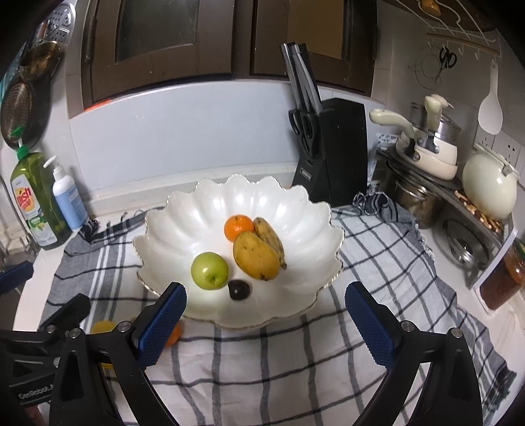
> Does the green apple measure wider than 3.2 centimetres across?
Yes.
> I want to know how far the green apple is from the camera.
23.8 centimetres.
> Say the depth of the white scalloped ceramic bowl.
35.2 centimetres.
